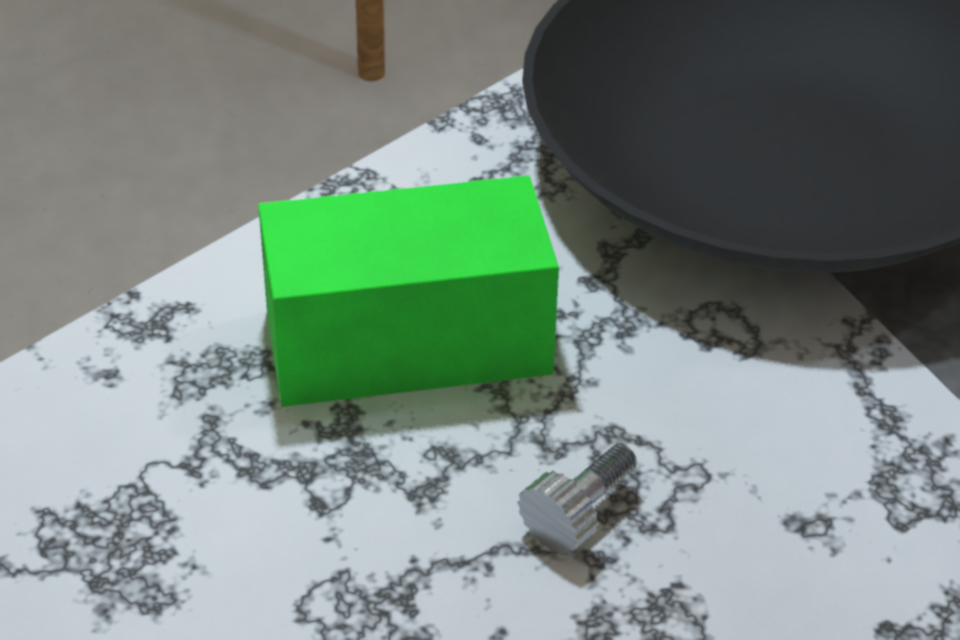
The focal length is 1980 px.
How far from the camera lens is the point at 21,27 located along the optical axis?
6.820ft

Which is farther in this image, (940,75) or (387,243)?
(940,75)

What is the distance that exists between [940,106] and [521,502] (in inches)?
8.17

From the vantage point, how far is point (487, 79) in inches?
79.69

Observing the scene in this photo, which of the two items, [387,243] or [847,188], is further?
[847,188]

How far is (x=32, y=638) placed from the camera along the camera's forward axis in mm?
461

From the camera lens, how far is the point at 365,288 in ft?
1.620

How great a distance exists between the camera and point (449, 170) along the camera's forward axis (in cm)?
59.0

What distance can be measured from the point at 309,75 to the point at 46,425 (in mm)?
1540

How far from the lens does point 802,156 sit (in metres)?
0.590

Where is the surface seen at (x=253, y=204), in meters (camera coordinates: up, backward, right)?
(0.109, -1.874, -0.214)

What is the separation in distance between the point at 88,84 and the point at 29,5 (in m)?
0.162

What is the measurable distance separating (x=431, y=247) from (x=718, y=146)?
0.126m

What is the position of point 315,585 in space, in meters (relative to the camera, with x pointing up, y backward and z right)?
(-0.064, -0.474, -0.039)

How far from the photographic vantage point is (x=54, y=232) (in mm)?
1840

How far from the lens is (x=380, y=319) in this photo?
1.646ft

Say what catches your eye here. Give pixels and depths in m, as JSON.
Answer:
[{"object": "bolt", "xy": [571, 501], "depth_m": 0.471}]

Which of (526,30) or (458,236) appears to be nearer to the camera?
(458,236)
